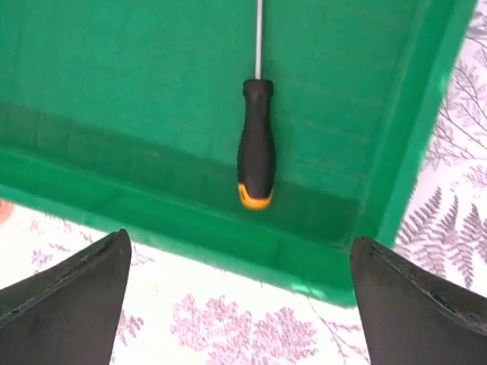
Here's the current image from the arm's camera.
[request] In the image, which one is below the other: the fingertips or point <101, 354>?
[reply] point <101, 354>
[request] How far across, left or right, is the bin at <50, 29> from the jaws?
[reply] left: 0.143 m
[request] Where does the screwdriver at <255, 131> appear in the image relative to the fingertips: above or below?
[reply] above
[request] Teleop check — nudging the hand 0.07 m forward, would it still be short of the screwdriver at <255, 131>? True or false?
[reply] true
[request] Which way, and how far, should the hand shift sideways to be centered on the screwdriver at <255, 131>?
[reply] right: 0.009 m
